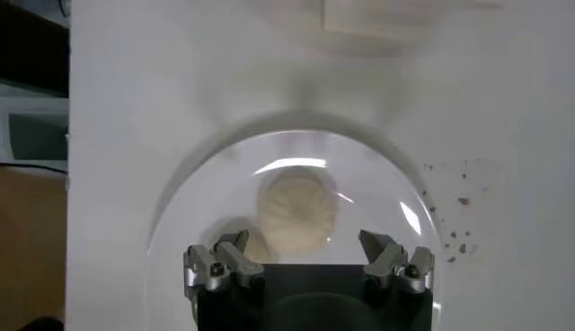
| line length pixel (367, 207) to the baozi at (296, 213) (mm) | 80 |
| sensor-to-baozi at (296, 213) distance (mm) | 328 |
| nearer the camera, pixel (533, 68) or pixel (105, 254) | pixel (105, 254) |
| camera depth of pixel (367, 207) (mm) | 334 |
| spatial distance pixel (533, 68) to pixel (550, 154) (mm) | 106 |
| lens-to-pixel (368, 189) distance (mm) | 331 |
